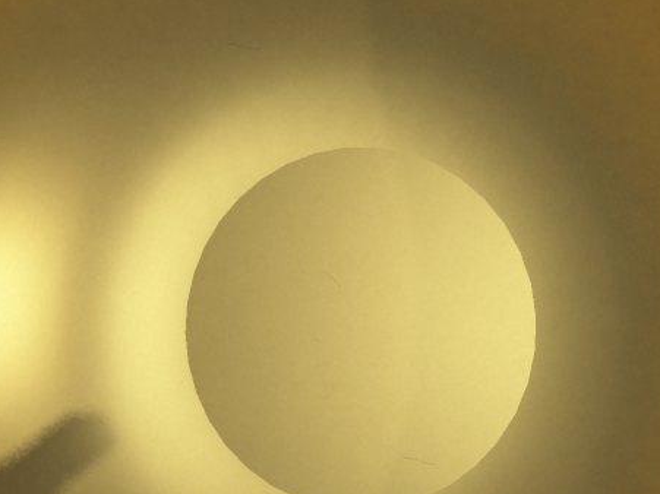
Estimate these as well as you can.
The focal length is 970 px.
Query: Measure how far the point at [32, 60] and the bowl at [360, 263] are from each other. Roughly is fine.
Result: 82 mm
Query: what depth is the bowl at [360, 263] at
Roughly is fine.
Result: 209 mm
Query: Report the depth value at the point at [335, 8]. Roughly is fine.
Result: 205 mm
Query: What's the camera depth reading for the point at [602, 329]? Roughly is fine.
Result: 191 mm
